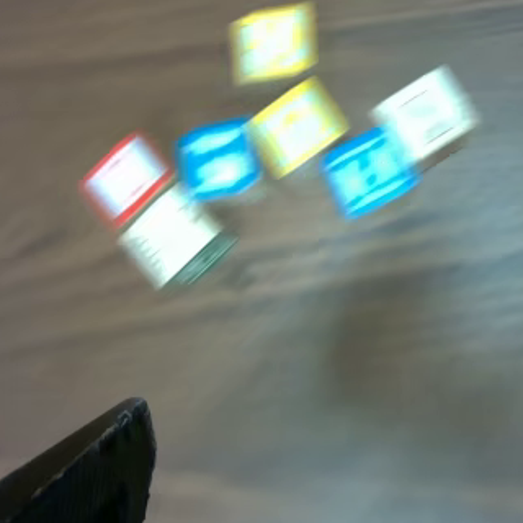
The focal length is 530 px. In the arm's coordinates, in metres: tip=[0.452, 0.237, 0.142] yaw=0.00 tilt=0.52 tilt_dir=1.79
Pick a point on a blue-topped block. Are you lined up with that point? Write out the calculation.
Blue-topped block: pixel (371, 174)
Where the gripper would land: (382, 339)
Error right in the image ≈ -0.003 m
Error up in the image ≈ 0.070 m
Image right, in the arm's axes = (cos(yaw), sin(yaw)) = (cos(0.00), sin(0.00)) = (1.000, 0.000)
Image up, in the arm's axes = (-sin(yaw), cos(yaw)) = (0.000, 1.000)
Move = error right * image right + error up * image up = -0.003 * (1.000, 0.000) + 0.070 * (0.000, 1.000) = (-0.003, 0.070) m
Target = tip + move = (0.452, 0.237) + (-0.003, 0.070) = (0.449, 0.307) m
Distance to move = sqrt((-0.003)^2 + 0.070^2) = 0.070 m
Lined up (within 0.02 m)? 0.070 >= 0.02, so no
